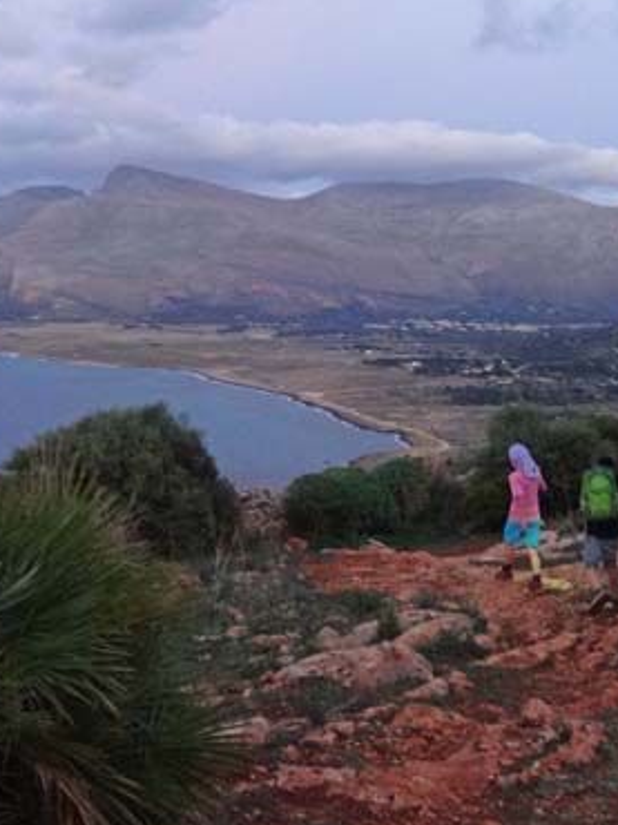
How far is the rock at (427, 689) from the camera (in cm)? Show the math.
Opposite edges: (404, 692), (450, 688)
Real size ≈ 27.9 cm
Size in the image = sqrt((450 - 404)^2 + (692 - 688)^2) = 46 px
Focal length ≈ 1090 px
Distance = focal length * real size / size in the image = 1090 * 27.9 / 46 = 661.1 cm
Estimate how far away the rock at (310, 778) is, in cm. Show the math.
Opposite edges: (272, 777), (358, 783)
Real size ≈ 39.8 cm
Size in the image = sqrt((358 - 272)^2 + (783 - 777)^2) = 86 px
Distance = focal length * real size / size in the image = 1090 * 39.8 / 86 = 504.4 cm
